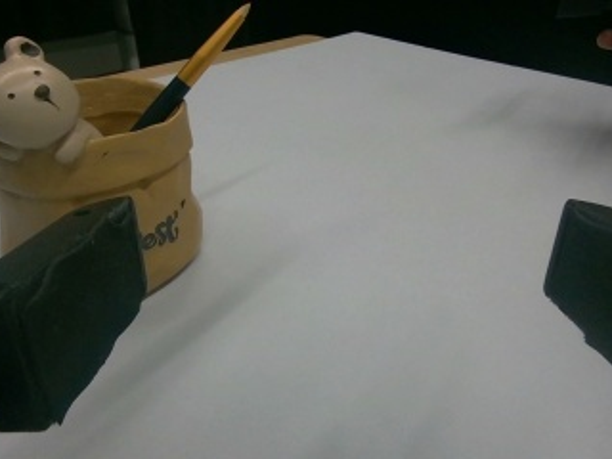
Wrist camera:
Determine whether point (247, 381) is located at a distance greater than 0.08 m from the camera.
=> Yes.
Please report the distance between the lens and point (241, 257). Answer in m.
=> 0.216 m from the camera.
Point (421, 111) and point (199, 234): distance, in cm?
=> 28.4 cm or so.
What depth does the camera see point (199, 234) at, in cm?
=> 20.7 cm or so.
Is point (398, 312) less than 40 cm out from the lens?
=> Yes.
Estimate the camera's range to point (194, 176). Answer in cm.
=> Around 27.9 cm.
